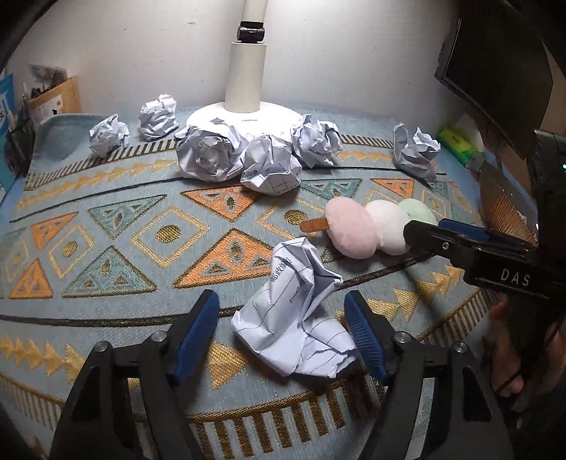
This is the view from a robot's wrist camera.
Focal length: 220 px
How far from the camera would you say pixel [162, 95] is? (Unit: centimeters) 20.7
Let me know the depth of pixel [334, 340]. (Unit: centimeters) 9.8
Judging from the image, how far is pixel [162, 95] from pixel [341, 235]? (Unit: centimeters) 27.2
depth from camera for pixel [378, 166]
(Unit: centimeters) 25.3
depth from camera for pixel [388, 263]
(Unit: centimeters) 15.9
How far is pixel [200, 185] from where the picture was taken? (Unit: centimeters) 18.0
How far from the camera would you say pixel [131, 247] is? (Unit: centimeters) 13.2
